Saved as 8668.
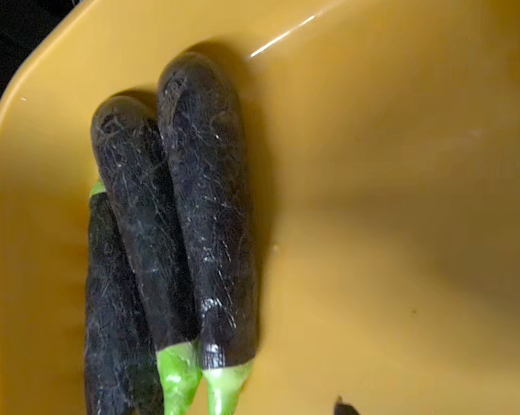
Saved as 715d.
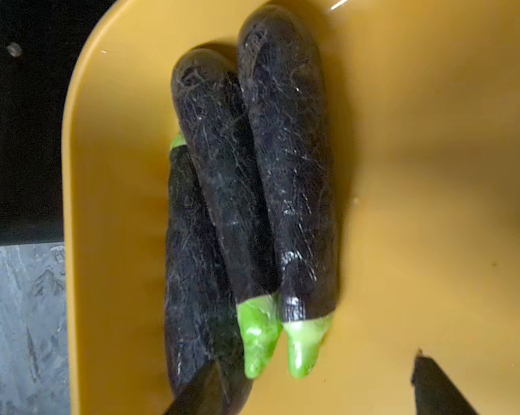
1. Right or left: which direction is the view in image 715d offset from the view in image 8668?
left
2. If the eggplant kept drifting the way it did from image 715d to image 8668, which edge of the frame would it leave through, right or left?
left
